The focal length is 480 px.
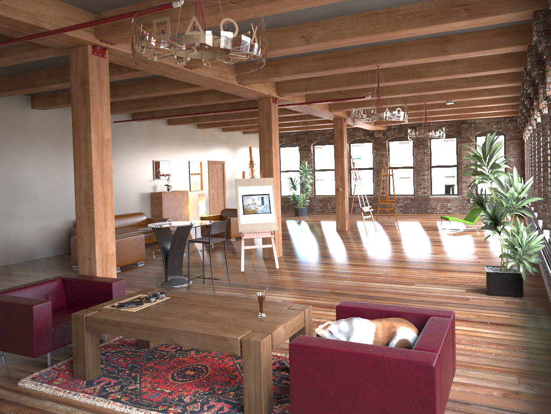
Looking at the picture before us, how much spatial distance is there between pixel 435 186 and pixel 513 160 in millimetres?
2620

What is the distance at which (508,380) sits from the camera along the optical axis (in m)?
3.67

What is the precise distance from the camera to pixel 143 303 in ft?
13.3

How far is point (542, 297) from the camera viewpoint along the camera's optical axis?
19.4 feet

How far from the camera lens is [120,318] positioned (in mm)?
3712

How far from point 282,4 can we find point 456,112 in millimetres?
10191

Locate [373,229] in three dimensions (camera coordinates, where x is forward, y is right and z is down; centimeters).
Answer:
(1329, 274, 124)

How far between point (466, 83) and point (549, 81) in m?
3.30

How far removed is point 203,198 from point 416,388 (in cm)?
1200

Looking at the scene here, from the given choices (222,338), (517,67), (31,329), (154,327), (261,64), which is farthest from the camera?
(517,67)

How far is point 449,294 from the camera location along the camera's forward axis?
6228mm

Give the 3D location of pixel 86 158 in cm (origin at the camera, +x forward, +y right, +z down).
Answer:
(519, -206, -28)

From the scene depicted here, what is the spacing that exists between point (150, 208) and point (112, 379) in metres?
9.57

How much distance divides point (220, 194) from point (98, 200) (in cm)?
1115

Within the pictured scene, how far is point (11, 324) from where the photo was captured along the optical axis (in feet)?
13.5

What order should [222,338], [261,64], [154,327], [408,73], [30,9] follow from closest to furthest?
1. [261,64]
2. [222,338]
3. [154,327]
4. [30,9]
5. [408,73]

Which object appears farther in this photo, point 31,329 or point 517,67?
point 517,67

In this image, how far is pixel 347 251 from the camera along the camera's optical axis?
9.76 m

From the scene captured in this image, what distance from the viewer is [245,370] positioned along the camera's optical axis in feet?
10.4

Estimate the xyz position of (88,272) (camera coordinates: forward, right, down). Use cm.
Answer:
(524, -205, 96)

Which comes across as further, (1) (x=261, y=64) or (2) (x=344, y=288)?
(2) (x=344, y=288)

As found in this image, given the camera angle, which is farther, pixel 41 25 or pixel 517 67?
pixel 517 67

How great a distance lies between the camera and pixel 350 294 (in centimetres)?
638
